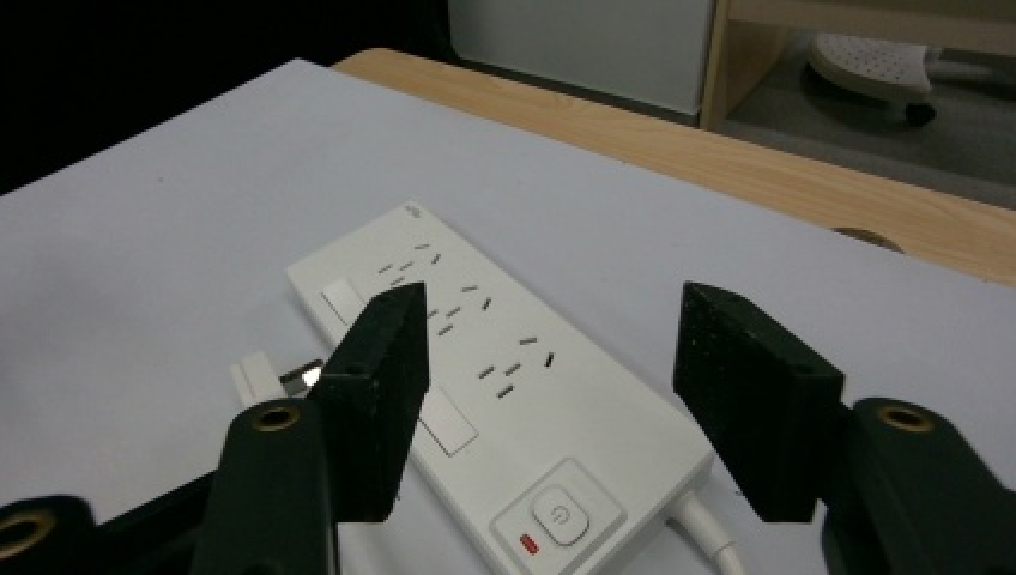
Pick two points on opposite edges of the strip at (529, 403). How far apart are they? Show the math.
Physical span ≈ 8.5 cm
Endpoints: (429, 479), (601, 349)
Apparent span = sqrt((601 - 429)^2 + (479 - 349)^2) = 216 px
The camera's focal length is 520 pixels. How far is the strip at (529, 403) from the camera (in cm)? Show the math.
Distance from the camera = focal length * physical span / apparent span = 520 * 8.5 / 216 = 20.5 cm
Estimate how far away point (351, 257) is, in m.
0.280
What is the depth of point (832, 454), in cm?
7.0
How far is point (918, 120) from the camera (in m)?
1.348
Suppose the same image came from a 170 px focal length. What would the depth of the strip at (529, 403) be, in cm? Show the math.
Distance from the camera = focal length * physical span / apparent span = 170 * 8.5 / 216 = 6.7 cm
